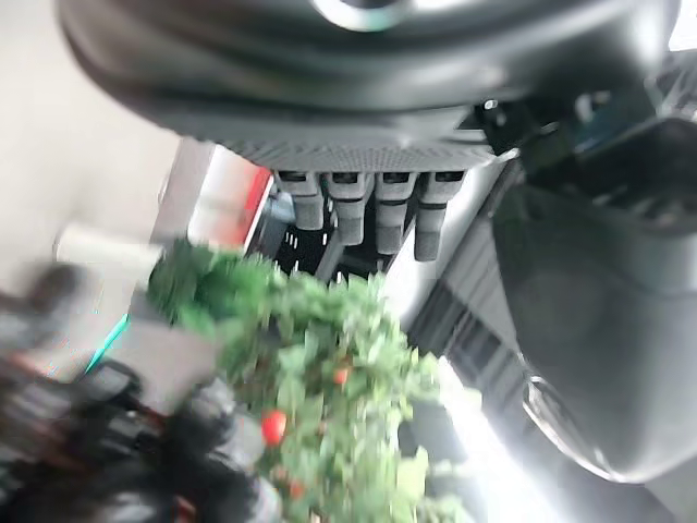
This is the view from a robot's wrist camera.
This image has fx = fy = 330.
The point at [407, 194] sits 14cm from the camera.
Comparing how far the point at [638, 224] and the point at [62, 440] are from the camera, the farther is the point at [62, 440].
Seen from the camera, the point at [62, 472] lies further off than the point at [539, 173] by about 5cm.
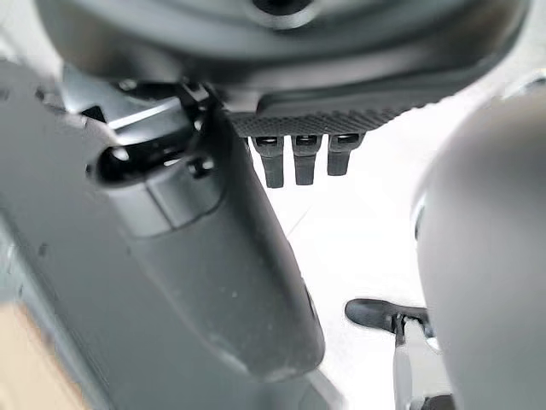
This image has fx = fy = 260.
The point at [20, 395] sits 26cm from the camera.
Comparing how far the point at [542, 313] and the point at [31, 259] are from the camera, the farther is the point at [31, 259].
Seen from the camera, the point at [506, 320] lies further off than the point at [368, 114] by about 6cm.
